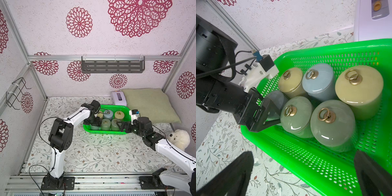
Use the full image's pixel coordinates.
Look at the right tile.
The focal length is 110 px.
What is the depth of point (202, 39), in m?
0.15
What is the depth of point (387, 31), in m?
0.23
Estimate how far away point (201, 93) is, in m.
0.18
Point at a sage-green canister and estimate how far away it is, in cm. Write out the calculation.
Location: (295, 115)
Opposite edges: (296, 96), (296, 135)
Span in pixels = 135 - 96 = 39 px
True span ≈ 8.2 cm
Distance = focal length * true span / span in pixels = 110 * 8.2 / 39 = 23.1 cm
